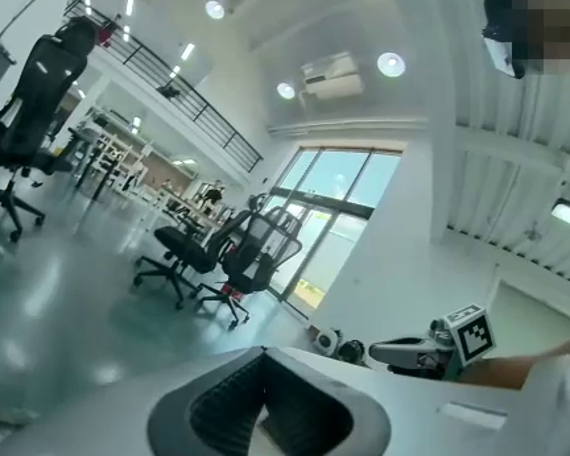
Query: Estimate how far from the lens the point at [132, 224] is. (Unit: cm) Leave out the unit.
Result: 251.7
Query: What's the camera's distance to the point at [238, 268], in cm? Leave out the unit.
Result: 167.8
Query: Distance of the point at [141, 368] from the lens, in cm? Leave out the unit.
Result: 61.4
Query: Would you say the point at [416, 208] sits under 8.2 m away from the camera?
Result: yes
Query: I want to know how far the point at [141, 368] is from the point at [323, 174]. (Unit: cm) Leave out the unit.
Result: 556.9
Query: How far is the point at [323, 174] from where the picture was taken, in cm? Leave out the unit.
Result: 548.9
